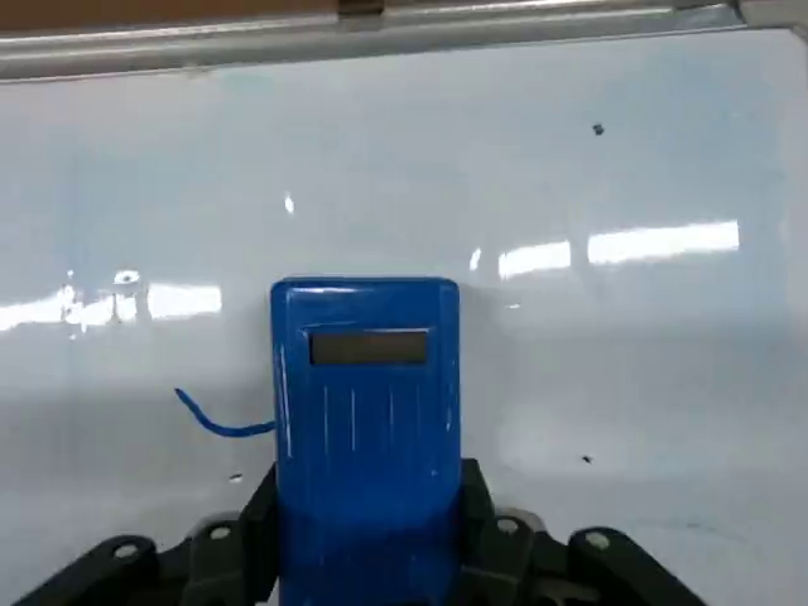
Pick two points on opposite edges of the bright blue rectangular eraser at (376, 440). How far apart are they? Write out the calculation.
Actual size ~ 4.6 cm
Endpoints: (278, 442), (458, 440)
Size in pixels = sqrt((458 - 278)**2 + (442 - 440)**2) = 180 px
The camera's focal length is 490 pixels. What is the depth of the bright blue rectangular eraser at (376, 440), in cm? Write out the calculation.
Distance = focal length * actual size / size in pixels = 490 * 4.6 / 180 = 12.5 cm
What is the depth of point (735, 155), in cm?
17.0
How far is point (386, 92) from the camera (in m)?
0.173
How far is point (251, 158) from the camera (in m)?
0.172
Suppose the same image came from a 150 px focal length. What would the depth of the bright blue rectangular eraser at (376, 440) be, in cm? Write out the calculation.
Distance = focal length * actual size / size in pixels = 150 * 4.6 / 180 = 3.8 cm
